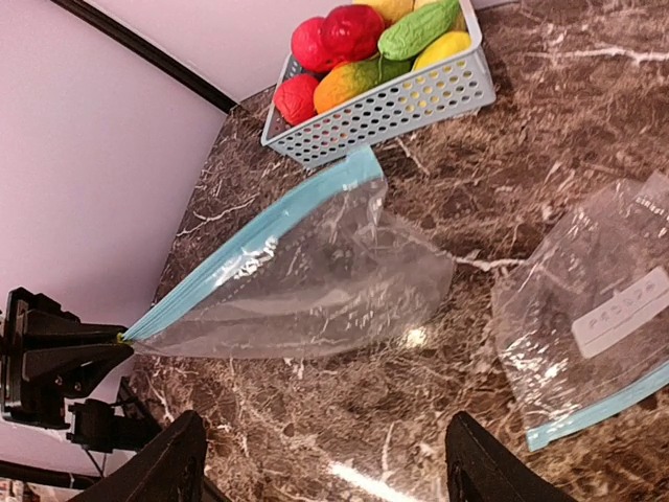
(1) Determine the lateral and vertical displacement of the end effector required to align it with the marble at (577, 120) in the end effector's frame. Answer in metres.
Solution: right: 0.232 metres; up: 0.085 metres
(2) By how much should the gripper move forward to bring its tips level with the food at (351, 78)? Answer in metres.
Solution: around 0.332 metres
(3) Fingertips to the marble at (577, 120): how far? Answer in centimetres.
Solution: around 33.4 centimetres
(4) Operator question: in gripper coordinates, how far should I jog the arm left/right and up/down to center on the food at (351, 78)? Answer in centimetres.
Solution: right: 2.7 centimetres; up: 10.2 centimetres
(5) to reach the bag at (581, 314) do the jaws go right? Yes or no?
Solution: yes
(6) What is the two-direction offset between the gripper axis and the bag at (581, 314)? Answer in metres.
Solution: right: 0.184 metres; down: 0.044 metres
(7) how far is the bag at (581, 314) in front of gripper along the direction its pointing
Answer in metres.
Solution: around 0.108 metres
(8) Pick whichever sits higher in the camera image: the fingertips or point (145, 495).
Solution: the fingertips
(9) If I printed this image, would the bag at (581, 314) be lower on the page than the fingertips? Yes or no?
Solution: no
